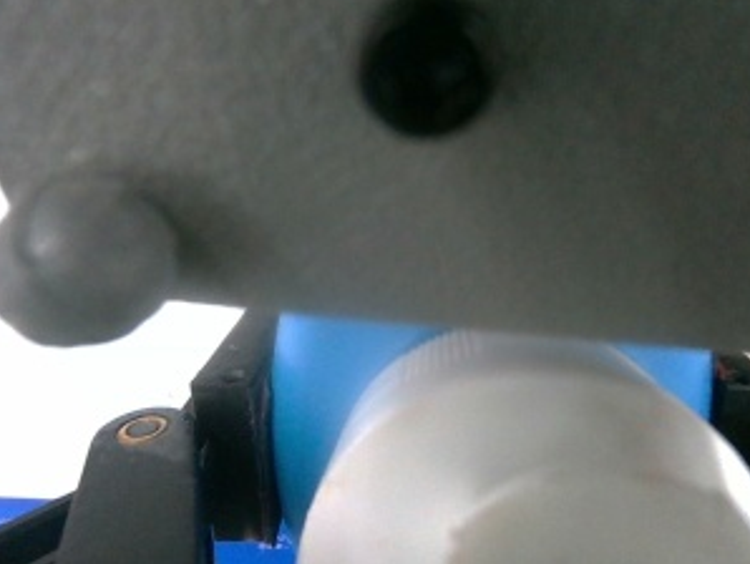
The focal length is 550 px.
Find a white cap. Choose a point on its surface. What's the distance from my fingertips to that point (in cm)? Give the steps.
Where the fingertips would meet: pixel (452, 324), depth ~ 11.4 cm
White cap: pixel (529, 472), depth ~ 4.7 cm
Forward = object depth - fingertip depth = 4.7 - 11.4 = -6.7 cm
Right of the fingertips ~ 0.1 cm
Down from the fingertips ~ 0.9 cm
Straight-line distance = sqrt(forward**2 + right**2 + down**2) = sqrt((-6.7)**2 + 0.1**2 + 0.9**2) = 6.8 cm
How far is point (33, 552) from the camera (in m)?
0.064
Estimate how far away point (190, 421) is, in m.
0.071
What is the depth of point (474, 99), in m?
0.036
